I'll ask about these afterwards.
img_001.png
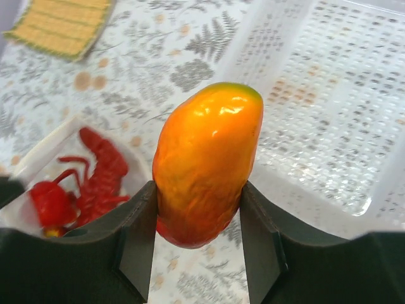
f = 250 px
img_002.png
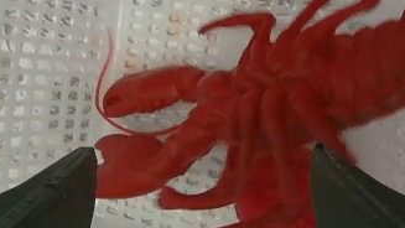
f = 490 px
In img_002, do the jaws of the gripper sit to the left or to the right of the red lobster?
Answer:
left
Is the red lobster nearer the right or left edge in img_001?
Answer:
left
